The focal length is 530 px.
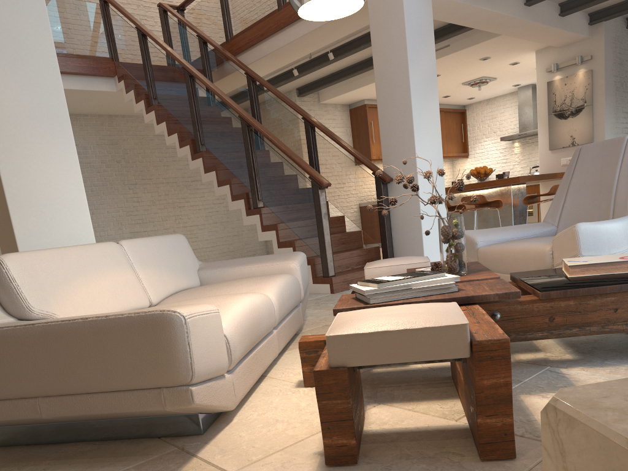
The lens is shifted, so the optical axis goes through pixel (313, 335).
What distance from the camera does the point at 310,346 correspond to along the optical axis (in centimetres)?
237

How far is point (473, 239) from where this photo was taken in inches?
142

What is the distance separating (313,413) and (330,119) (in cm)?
923

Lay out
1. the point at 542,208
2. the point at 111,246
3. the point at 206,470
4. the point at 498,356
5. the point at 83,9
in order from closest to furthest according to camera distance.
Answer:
the point at 498,356, the point at 206,470, the point at 111,246, the point at 83,9, the point at 542,208

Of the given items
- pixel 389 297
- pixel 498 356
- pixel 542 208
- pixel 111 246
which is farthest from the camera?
pixel 542 208

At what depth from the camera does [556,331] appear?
2195 mm

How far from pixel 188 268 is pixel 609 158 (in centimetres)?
281

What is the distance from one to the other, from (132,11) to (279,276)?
8.43 metres

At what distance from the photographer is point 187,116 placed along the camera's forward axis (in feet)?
21.4

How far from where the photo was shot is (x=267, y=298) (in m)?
2.66

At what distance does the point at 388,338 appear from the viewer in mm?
1505

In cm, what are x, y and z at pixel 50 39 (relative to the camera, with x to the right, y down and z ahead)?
(-153, -172, 311)

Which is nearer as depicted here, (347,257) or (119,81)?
(347,257)

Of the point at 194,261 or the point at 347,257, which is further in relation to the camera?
the point at 347,257

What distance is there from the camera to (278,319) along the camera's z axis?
2.85m

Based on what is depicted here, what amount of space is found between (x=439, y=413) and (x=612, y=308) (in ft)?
2.84

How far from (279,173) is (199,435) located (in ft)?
13.2

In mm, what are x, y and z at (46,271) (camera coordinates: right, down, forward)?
(-1088, -259, 2174)

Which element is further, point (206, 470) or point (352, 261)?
point (352, 261)

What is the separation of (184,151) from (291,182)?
203 centimetres

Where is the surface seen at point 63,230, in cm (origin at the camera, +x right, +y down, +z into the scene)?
(-152, -64, 324)

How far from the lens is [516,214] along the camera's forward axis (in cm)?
697

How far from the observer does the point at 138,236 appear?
9503mm
